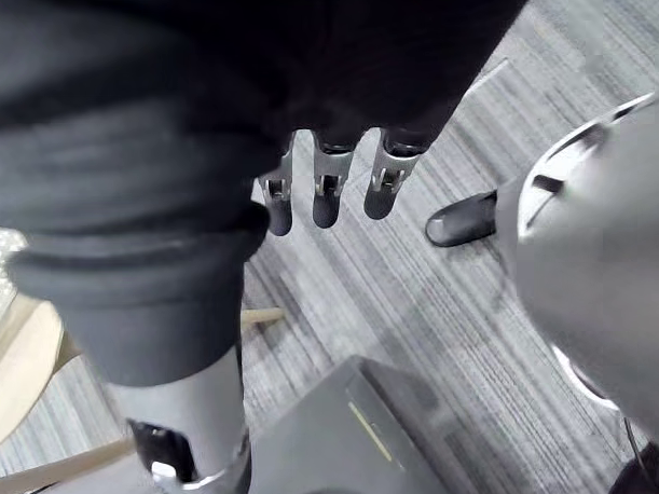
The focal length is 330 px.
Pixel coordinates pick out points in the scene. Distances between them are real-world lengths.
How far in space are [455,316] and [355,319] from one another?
0.579 feet

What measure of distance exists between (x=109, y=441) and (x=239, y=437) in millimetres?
1003

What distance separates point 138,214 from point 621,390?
19.3 cm

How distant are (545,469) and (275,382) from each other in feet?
1.579

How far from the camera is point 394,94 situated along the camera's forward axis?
0.075 meters

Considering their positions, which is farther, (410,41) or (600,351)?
(600,351)

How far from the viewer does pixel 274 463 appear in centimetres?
29.3

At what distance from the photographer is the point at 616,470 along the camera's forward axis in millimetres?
485

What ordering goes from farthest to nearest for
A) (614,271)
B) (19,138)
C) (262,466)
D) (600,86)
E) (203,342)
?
1. (600,86)
2. (262,466)
3. (614,271)
4. (203,342)
5. (19,138)

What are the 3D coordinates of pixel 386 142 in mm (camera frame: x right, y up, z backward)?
(21, 39, -125)

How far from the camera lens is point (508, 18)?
0.065 meters

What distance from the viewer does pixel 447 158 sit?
583 mm

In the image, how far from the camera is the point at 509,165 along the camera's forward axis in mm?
555

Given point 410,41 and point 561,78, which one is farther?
point 561,78

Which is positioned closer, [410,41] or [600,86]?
[410,41]

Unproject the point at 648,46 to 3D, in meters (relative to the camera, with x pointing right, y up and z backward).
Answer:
(0.493, 0.309, -0.513)

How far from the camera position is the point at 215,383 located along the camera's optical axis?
61mm

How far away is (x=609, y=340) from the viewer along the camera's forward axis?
139 mm

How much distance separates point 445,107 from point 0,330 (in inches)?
14.42

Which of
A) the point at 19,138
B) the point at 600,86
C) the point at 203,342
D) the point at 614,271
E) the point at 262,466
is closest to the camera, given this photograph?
the point at 19,138

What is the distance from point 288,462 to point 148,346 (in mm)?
319

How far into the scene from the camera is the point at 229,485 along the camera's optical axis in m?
0.072

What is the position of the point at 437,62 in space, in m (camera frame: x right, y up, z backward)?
(0.022, 0.037, -0.068)
